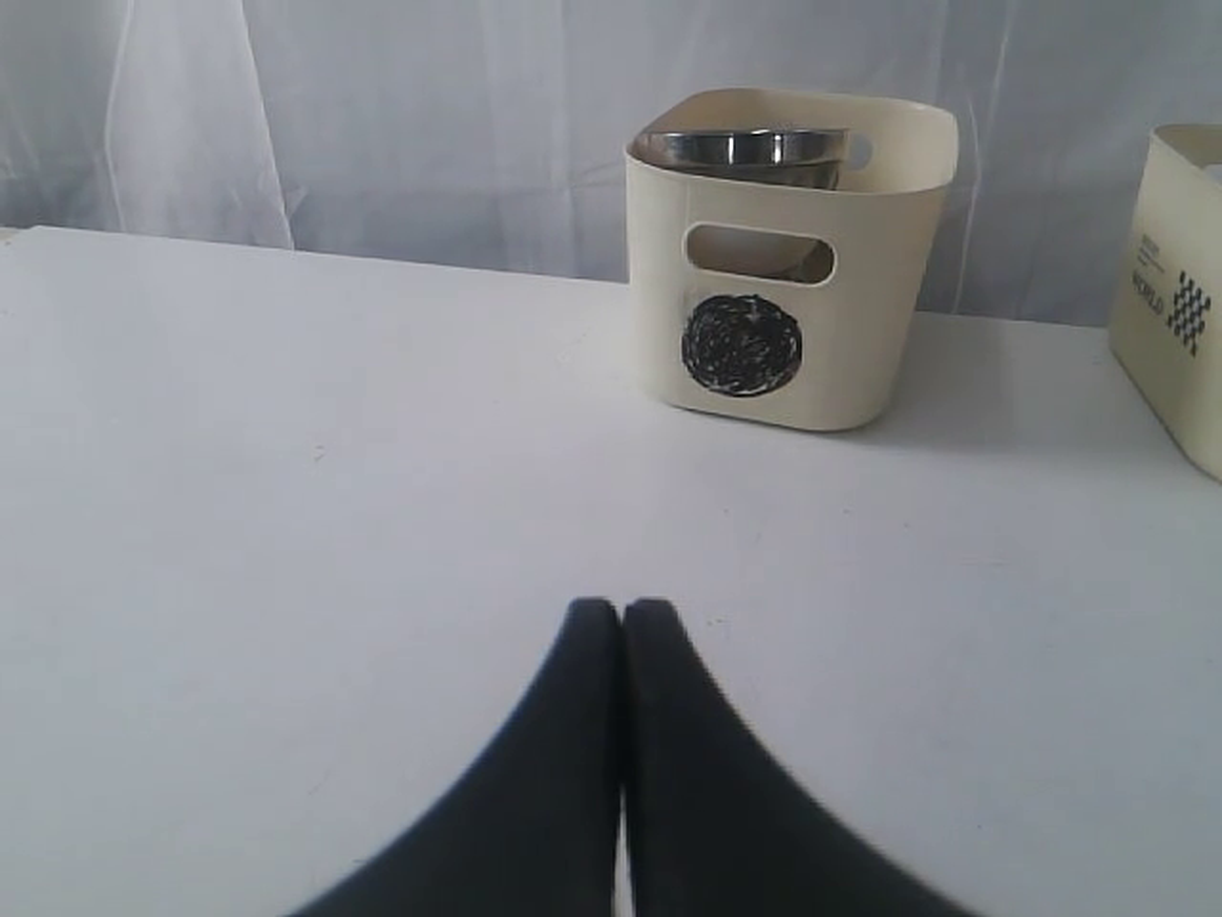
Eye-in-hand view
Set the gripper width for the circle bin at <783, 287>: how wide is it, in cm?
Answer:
18 cm
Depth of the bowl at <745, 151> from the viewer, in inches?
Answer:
27 in
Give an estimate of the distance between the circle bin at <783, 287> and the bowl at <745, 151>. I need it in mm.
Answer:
182 mm
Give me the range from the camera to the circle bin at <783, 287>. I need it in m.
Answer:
0.55 m
